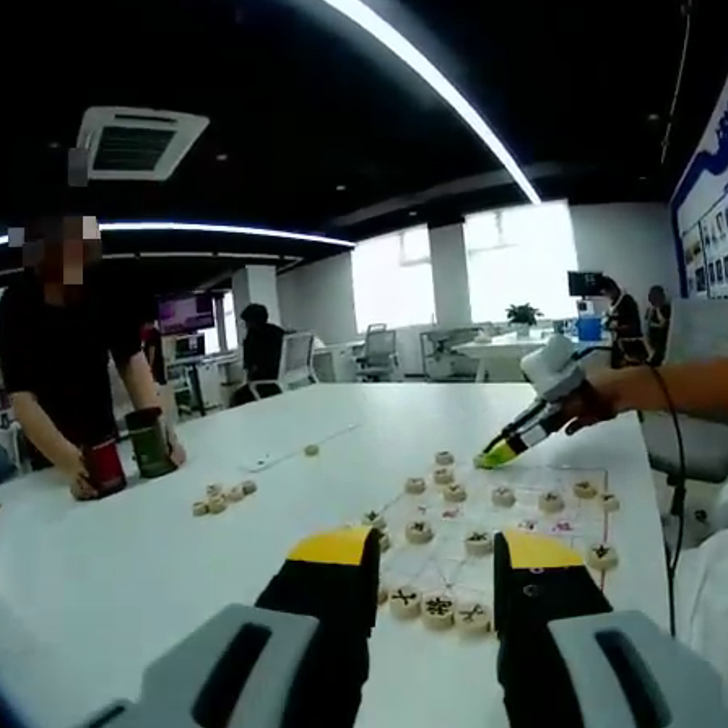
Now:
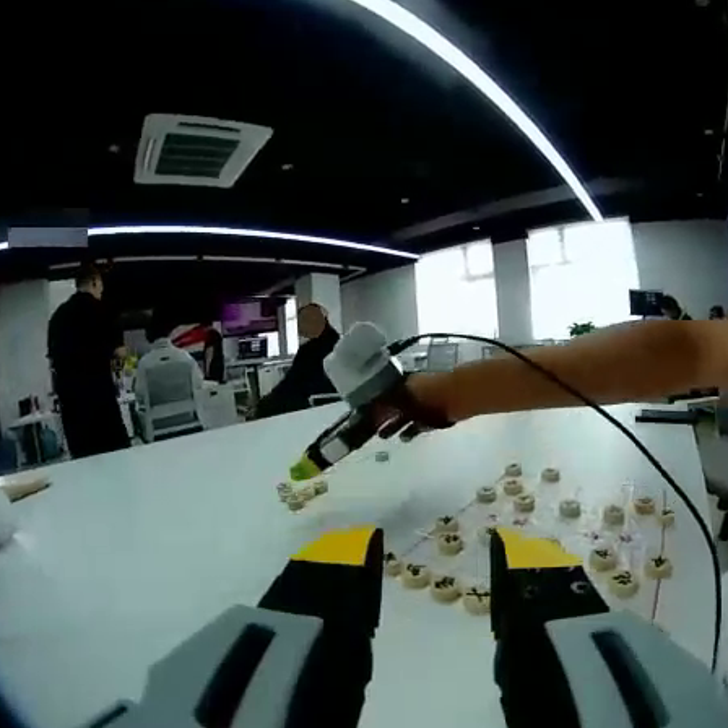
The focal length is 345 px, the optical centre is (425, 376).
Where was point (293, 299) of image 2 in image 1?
[230, 293]
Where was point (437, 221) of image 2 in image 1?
[374, 208]
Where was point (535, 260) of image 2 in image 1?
[472, 245]
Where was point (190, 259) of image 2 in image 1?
[128, 256]
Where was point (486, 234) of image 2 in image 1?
[423, 220]
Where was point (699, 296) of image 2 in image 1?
[639, 276]
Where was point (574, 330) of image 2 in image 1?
[512, 312]
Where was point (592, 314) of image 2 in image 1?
[529, 296]
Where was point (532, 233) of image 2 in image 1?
[469, 217]
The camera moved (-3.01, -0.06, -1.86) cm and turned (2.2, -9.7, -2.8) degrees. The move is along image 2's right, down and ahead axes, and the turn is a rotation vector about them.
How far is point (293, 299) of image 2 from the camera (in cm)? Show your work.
In image 1: (230, 293)
Lens distortion: too large to triangulate
Estimated depth ≈ 662.8 cm
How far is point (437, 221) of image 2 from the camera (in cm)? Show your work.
In image 1: (374, 208)
Lens distortion: too large to triangulate
Estimated depth ≈ 470.6 cm
